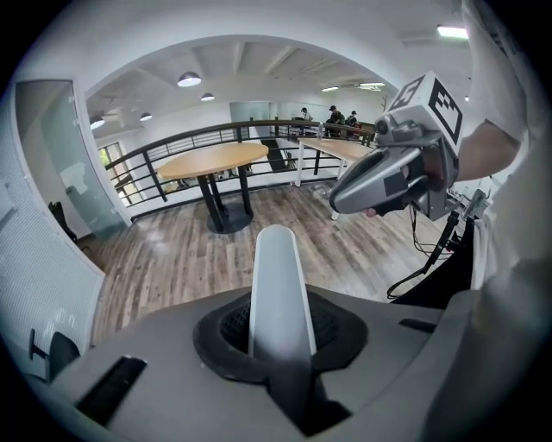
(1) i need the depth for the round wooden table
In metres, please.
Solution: around 0.86 meters
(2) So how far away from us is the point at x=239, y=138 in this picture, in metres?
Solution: around 1.59 meters
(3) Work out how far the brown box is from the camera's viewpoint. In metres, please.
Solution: This image doesn't seem to have a brown box in it.
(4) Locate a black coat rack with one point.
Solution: I can't see the black coat rack here.
